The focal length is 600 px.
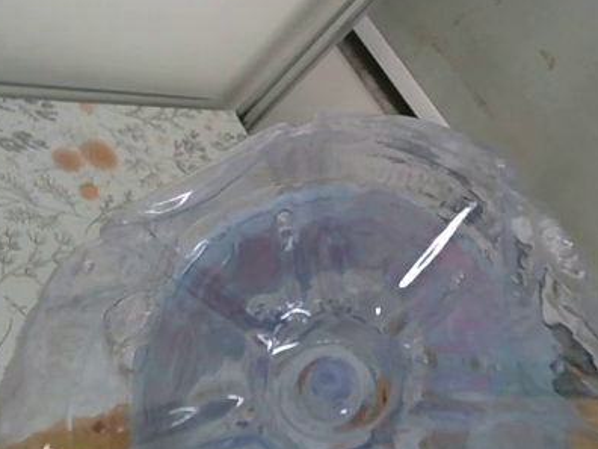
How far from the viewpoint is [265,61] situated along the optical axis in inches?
34.43

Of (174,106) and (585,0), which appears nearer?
(585,0)

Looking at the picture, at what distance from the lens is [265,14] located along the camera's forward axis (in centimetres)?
79.6

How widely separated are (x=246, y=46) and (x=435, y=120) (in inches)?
11.24

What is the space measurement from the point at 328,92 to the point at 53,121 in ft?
1.39

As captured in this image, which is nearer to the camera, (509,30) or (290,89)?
(509,30)

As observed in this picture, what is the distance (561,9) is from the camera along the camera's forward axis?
2.273 feet

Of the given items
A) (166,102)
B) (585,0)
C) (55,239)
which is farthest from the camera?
(166,102)

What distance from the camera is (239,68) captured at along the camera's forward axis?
2.887 ft

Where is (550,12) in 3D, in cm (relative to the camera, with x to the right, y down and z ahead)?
(30.8, -25.9, 70.0)

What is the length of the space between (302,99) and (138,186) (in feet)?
1.22

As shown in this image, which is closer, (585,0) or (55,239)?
(55,239)

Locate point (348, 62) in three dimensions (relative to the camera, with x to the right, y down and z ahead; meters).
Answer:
(0.074, -0.242, 0.878)

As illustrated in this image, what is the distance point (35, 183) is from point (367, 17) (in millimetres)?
511

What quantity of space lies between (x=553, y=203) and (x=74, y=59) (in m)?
0.60

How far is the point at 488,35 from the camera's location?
0.75m

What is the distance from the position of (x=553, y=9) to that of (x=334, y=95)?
13.13 inches

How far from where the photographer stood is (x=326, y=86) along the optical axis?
2.967 ft

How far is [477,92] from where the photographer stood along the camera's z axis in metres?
0.76

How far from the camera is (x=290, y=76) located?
2.787ft

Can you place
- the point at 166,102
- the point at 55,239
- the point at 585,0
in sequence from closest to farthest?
the point at 55,239, the point at 585,0, the point at 166,102

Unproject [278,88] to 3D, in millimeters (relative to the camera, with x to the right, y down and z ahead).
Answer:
(-29, -199, 864)

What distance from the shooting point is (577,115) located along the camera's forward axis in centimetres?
69.9
